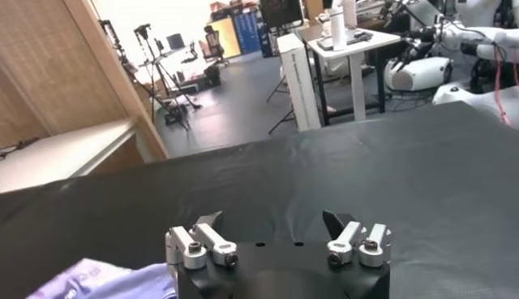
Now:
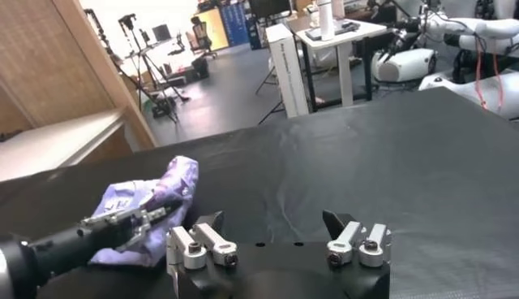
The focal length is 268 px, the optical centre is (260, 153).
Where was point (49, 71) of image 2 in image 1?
[66, 81]
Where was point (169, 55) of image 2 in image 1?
[183, 63]
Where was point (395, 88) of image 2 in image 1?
[409, 98]
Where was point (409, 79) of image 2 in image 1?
[424, 88]
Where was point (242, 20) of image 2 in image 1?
[255, 29]
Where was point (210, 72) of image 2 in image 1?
[222, 80]
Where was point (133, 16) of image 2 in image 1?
[148, 26]
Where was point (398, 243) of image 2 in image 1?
[415, 273]
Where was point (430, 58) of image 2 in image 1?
[445, 66]
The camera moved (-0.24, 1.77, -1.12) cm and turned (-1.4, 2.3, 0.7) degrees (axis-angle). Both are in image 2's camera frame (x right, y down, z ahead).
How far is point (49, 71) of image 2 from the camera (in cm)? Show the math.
In image 1: (66, 81)
Lens distortion: small
Without the rotation = (66, 81) rotated by (1.4, -2.3, -0.7) degrees = (47, 74)
Shift in y = 74 - 71 = 3 px, too small to triangulate
Depth ≈ 143.9 cm
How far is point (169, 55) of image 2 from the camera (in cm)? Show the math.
In image 1: (183, 63)
Lens distortion: small
Without the rotation = (183, 63) rotated by (1.4, -2.3, -0.7) degrees = (169, 55)
Shift in x = 169 - 169 = 0 px, too small to triangulate
Depth ≈ 552.0 cm
